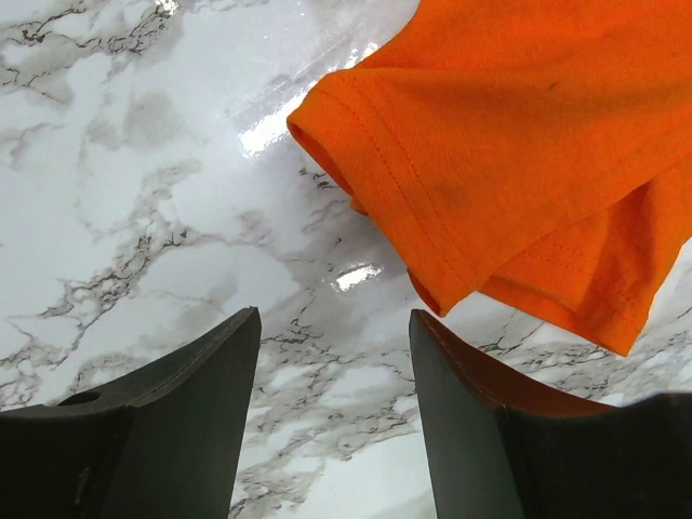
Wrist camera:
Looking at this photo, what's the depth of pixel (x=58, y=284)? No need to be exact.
22 cm.
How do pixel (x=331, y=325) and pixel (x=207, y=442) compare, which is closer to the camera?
Pixel (x=207, y=442).
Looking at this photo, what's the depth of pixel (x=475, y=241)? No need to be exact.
16 cm.
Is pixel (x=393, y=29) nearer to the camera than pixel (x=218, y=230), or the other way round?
Pixel (x=393, y=29).
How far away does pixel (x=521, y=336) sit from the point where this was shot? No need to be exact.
21 cm.
